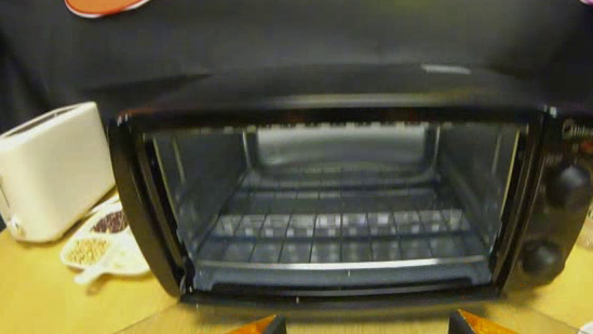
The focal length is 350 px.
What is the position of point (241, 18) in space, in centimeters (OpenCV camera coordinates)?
(-9.4, -25.2, 47.8)

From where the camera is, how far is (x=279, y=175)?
41.2cm

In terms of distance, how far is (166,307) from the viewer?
27.4 cm

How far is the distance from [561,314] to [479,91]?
21.8cm

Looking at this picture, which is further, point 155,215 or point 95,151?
point 95,151

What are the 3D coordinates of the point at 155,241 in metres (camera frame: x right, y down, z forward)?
(-0.104, 0.058, 0.229)

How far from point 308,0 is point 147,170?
0.392m

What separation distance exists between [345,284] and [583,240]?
0.262 meters

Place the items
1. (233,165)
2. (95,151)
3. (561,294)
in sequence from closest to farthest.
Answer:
(561,294) < (233,165) < (95,151)

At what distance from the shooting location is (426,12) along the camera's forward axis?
0.450m

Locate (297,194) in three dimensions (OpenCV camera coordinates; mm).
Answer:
(1, 33, 369)

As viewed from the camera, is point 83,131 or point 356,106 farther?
point 83,131

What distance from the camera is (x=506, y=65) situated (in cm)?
46.1

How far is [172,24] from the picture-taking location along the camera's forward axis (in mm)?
484

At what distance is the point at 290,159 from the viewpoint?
0.423 meters

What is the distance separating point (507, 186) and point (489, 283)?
0.090 m

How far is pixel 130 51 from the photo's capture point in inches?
19.68

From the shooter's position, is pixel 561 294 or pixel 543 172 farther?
pixel 561 294

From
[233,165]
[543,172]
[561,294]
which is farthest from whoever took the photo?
[233,165]

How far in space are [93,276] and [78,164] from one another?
20.5 centimetres

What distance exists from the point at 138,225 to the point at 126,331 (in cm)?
12.2

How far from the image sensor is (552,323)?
0.189 metres

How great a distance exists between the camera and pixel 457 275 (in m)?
0.226
